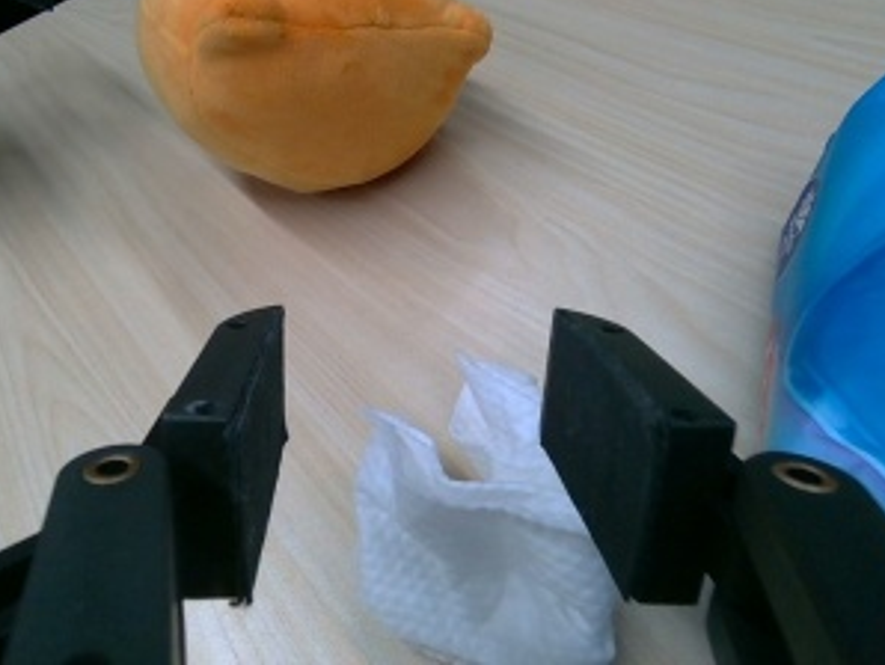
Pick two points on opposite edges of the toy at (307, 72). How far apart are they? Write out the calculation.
Actual size ≈ 12.9 cm
Endpoints: (147, 72), (467, 72)
Apparent size = 467 − 147 = 320 px
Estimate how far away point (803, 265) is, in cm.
16.3
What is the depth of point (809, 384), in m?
0.136
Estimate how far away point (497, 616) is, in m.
0.161
